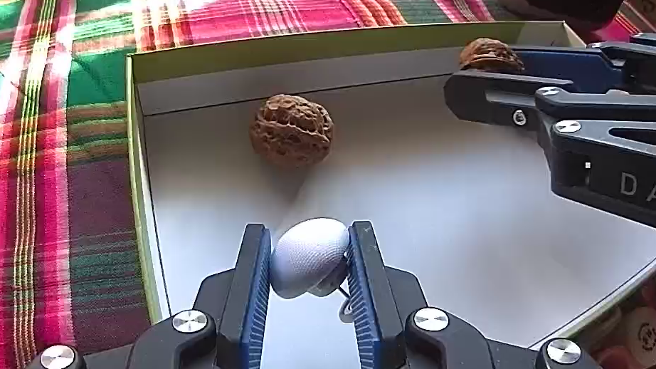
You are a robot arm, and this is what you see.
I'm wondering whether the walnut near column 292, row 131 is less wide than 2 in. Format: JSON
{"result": true}
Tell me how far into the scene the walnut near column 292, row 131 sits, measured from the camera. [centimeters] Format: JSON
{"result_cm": 15.8}
